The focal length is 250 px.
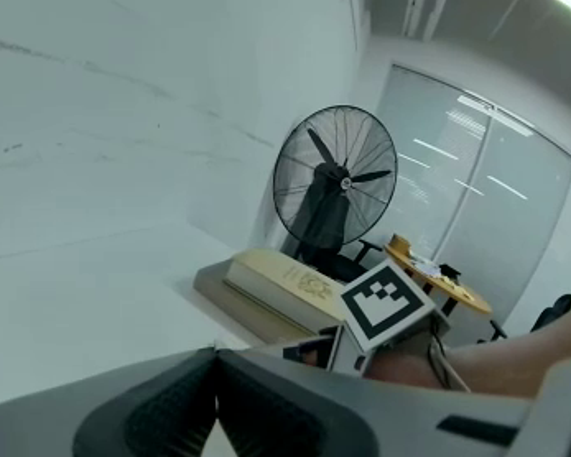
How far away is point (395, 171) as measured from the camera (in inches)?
58.36

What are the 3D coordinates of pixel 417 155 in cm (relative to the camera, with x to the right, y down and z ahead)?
(134.8, -71.4, 245.3)

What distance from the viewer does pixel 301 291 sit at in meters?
0.397

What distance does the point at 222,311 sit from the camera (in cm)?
39.5

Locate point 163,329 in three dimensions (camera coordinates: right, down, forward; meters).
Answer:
(-0.161, 0.144, 0.300)

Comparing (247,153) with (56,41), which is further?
(247,153)

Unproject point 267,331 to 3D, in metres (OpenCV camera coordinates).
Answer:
(-0.023, 0.159, 0.371)

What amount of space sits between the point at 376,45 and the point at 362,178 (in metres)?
1.964

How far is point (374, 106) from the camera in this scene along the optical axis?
246.2cm

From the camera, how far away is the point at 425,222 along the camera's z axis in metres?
2.516

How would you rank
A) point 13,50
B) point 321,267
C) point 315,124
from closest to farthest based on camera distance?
1. point 13,50
2. point 315,124
3. point 321,267

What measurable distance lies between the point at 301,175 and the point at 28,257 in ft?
4.135

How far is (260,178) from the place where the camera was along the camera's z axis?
1.108 m

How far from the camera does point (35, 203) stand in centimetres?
25.0

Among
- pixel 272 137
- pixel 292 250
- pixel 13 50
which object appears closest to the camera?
pixel 13 50

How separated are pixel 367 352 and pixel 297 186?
49.11 inches

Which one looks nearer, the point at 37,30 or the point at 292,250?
the point at 37,30

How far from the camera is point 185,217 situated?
67.4cm

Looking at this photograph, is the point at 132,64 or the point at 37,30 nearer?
the point at 37,30

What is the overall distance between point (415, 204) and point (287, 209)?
1.751 meters

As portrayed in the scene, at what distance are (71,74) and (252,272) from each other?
16.28 inches

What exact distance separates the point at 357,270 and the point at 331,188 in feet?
3.407

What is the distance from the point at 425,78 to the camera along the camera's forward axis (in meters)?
2.299
